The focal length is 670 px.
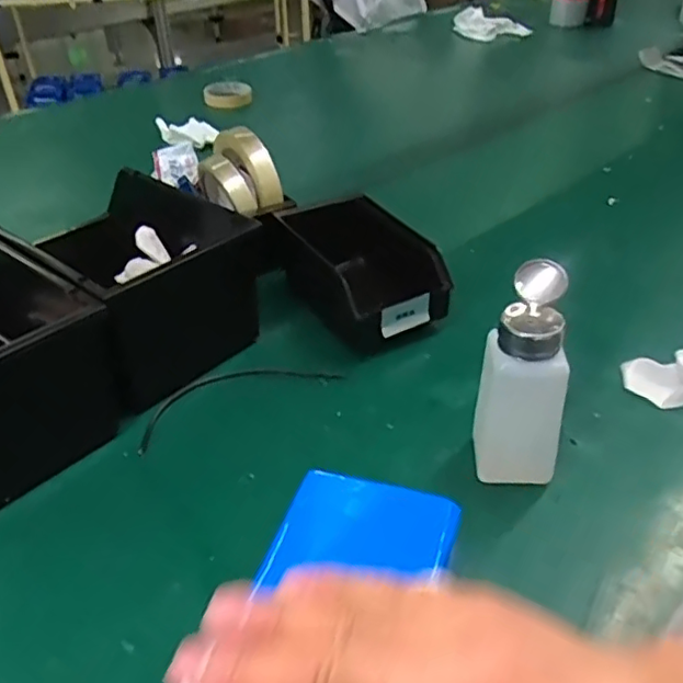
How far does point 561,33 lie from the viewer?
1.148 m

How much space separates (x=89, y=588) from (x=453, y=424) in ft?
0.916

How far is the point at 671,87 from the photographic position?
1001mm

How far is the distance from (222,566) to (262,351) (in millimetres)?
219

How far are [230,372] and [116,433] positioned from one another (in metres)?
0.107

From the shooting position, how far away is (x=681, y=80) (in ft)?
3.301

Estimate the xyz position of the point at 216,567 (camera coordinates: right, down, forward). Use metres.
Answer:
(-0.079, 0.144, 0.425)

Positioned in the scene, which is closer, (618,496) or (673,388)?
(618,496)

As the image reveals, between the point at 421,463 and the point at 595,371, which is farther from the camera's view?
the point at 595,371

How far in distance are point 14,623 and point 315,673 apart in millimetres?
269

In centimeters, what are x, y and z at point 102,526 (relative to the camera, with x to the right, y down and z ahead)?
(-16.1, 12.5, 45.1)

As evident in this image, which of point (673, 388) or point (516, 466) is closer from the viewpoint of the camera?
point (516, 466)

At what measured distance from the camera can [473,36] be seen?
1206 millimetres

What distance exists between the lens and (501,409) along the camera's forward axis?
441 mm

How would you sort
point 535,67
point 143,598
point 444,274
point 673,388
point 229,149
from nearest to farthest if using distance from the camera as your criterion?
1. point 143,598
2. point 673,388
3. point 444,274
4. point 229,149
5. point 535,67

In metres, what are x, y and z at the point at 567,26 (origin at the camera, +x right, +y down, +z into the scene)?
(0.390, -0.543, 1.160)

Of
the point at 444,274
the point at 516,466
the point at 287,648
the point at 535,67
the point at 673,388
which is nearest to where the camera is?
the point at 287,648

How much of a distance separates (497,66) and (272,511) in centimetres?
105.6

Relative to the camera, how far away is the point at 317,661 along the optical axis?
0.694 ft

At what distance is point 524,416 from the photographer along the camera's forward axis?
0.441m

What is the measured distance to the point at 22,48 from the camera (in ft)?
7.895

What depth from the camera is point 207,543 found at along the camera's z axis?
0.441 m

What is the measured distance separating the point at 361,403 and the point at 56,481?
9.15 inches
